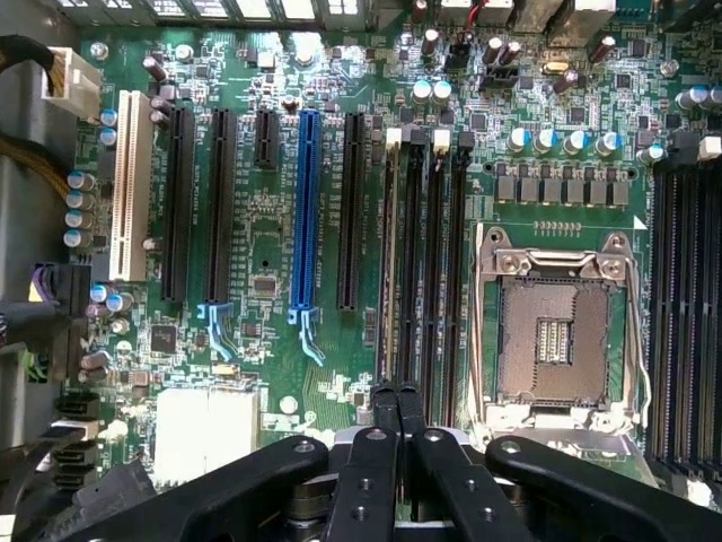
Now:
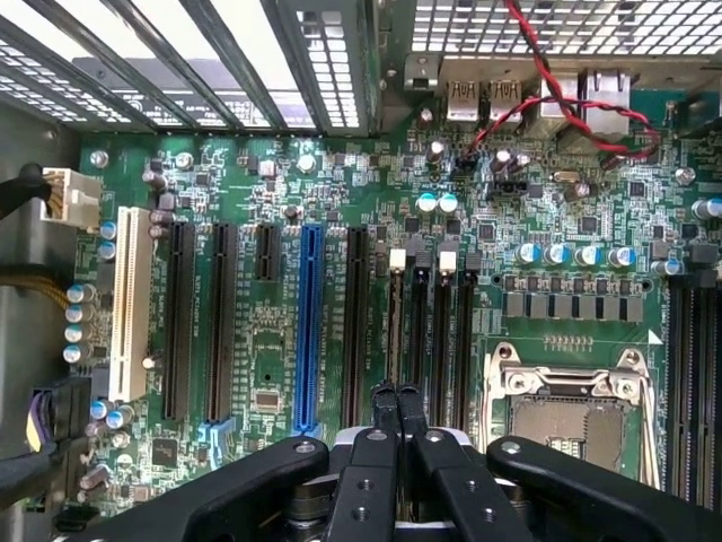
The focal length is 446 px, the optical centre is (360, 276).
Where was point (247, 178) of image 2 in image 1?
[247, 71]
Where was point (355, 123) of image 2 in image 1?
[354, 10]
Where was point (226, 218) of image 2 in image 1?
[225, 107]
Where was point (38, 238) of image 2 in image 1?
[39, 124]
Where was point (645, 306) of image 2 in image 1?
[631, 193]
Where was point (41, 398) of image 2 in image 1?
[42, 270]
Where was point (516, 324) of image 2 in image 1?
[507, 210]
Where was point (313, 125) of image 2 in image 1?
[312, 16]
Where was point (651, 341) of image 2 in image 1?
[636, 226]
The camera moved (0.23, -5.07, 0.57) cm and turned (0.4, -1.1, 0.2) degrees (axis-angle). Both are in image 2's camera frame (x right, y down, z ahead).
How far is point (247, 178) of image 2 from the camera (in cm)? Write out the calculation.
Match in image 1: (247, 71)
Lens distortion: small
Without the rotation = (247, 71) rotated by (-0.4, 1.1, -0.2) degrees = (256, 76)
Parallax in y = 76 - 178 = -102 px
Pixels from centre = 76 - 276 = -200 px
Depth = (focal length * move down - pixels from centre * move ahead) / parallax = (446 * (-5.07) - (-200) * 0.57) / (-102) = (-2261.22 - (-114)) / (-102) = -2147.22 / (-102) = 21.1 cm
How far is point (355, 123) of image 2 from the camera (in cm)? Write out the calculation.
Match in image 1: (354, 10)
Lens distortion: small
Without the rotation = (354, 10) rotated by (-0.4, 1.1, -0.2) degrees = (362, 14)
Parallax in y = 14 - 123 = -109 px
Pixels from centre = 14 - 276 = -262 px
Depth = (focal length * move down - pixels from centre * move ahead) / parallax = (446 * (-5.07) - (-262) * 0.57) / (-109) = (-2261.22 - (-149.34)) / (-109) = -2111.88 / (-109) = 19.4 cm
